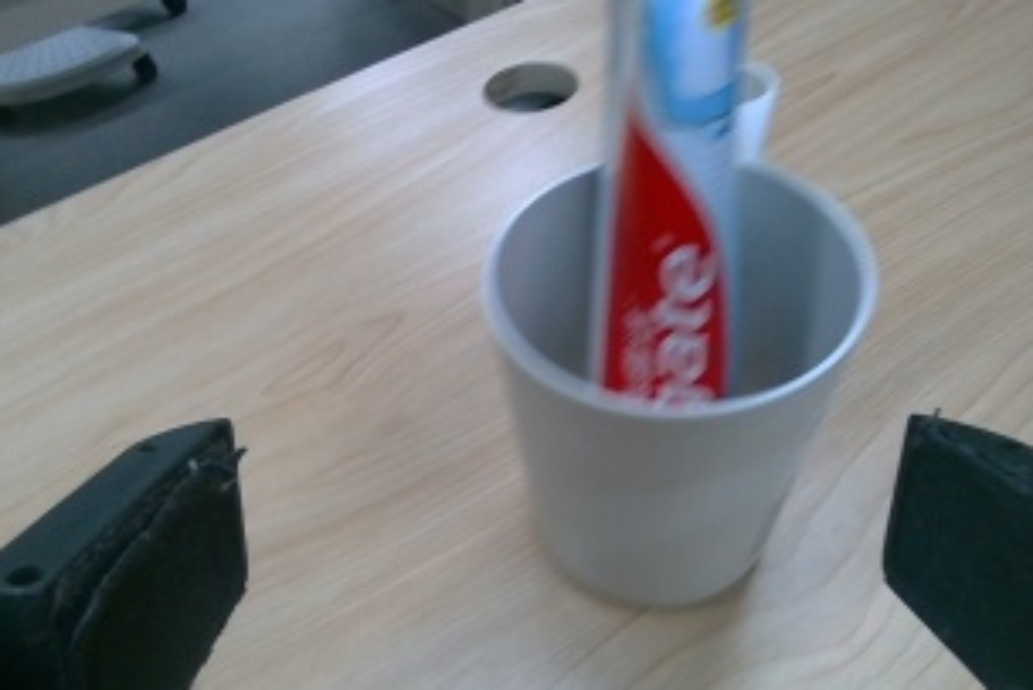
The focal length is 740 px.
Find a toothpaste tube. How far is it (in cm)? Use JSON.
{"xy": [677, 39], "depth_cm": 11.8}
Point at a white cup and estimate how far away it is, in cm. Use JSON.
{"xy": [657, 484], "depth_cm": 15.4}
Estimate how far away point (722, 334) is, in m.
0.15
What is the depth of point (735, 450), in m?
0.14
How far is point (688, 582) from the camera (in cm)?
19.2
